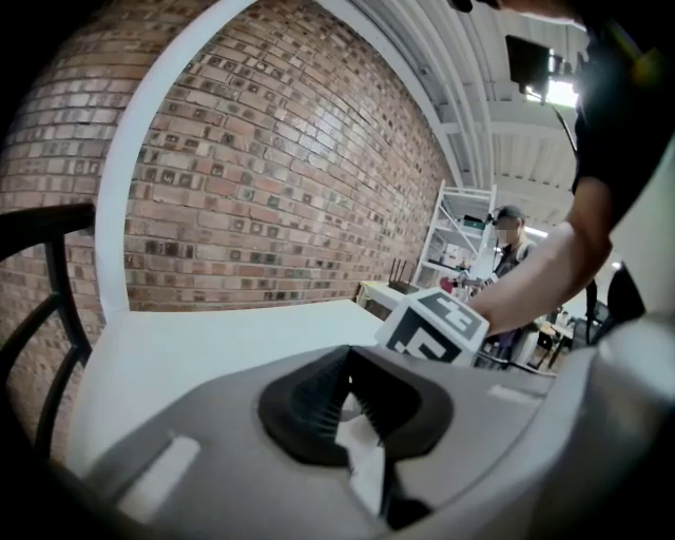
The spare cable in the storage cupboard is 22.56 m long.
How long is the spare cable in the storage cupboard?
The spare cable is 22.56 m long.
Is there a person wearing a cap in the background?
Yes, a person in a dark cap is in the background on the right.
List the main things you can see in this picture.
Brick wall, white table, gripper, marker cube, people, shelving
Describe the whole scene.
A wide-angle view looks out over a grey and black gripper towards a white table beside a brick wall. On the right, a person's bare arm reaches in near a block with black and white marker patterns. Another person wearing a cap is in the background near a white shelving unit.
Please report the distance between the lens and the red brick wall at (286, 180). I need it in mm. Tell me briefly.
The range from the camera to the red brick wall at (286, 180) is 608 mm.
